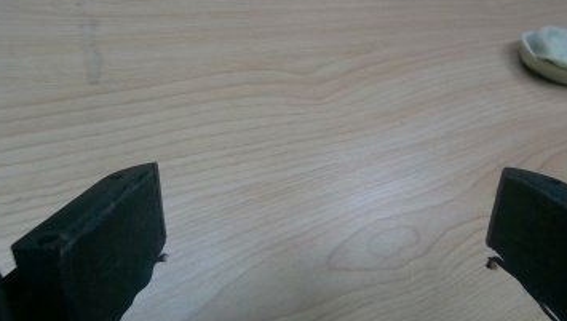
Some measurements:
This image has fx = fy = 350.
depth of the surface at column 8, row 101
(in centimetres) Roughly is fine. 18 centimetres
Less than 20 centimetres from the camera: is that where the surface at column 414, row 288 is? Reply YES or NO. YES
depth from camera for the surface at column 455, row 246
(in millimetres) 148 millimetres
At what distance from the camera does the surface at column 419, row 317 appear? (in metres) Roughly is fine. 0.13 metres
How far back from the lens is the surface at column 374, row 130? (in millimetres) 193 millimetres
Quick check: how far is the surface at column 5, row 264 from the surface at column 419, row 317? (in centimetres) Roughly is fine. 15 centimetres
